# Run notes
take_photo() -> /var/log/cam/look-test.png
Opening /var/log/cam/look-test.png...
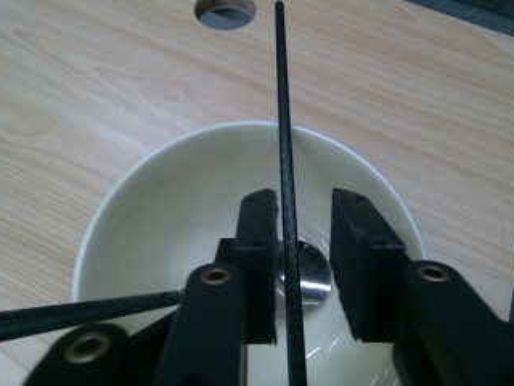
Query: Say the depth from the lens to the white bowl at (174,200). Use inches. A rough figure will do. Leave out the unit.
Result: 6
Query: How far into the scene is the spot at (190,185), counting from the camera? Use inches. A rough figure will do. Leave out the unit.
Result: 6
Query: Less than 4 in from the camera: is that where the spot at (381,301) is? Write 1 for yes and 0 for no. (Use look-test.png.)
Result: 1
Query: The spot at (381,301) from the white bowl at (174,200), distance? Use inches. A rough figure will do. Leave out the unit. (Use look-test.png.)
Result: 4
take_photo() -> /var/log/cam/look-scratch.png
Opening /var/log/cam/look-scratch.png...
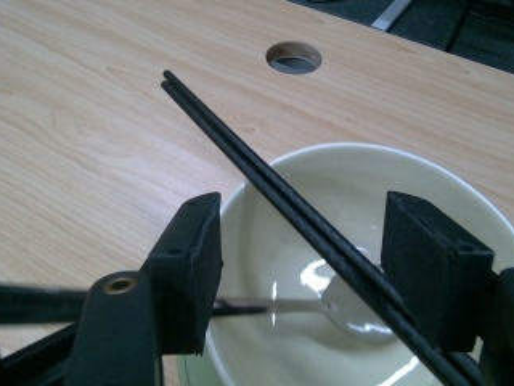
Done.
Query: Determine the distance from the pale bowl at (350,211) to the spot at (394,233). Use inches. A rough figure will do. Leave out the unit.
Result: 3
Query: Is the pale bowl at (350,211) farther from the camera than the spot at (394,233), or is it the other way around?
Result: pale bowl at (350,211)
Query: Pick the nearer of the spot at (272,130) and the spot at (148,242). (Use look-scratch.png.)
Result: spot at (148,242)
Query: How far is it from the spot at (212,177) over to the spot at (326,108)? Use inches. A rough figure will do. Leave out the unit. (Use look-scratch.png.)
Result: 4
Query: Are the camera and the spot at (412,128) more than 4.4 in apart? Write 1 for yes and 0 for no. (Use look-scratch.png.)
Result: 1
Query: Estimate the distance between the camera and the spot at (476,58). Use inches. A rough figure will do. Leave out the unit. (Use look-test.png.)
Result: 10
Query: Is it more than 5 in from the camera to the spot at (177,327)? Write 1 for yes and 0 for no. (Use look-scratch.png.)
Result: 0
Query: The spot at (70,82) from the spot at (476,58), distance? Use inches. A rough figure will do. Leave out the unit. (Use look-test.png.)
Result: 12
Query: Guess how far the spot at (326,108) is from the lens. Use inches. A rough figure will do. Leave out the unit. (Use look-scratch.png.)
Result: 11
